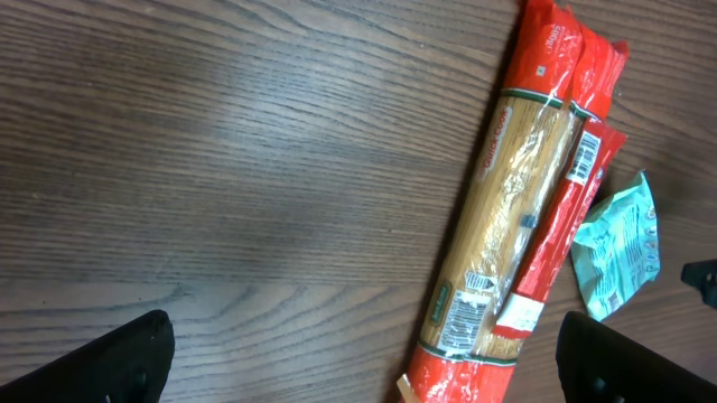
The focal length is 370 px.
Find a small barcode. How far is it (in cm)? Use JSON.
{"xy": [586, 155], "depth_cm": 23.5}
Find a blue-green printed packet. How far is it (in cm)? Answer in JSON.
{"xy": [613, 251], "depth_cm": 29.2}
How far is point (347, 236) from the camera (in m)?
0.233
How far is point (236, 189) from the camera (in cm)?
20.1
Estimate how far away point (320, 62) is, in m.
0.202
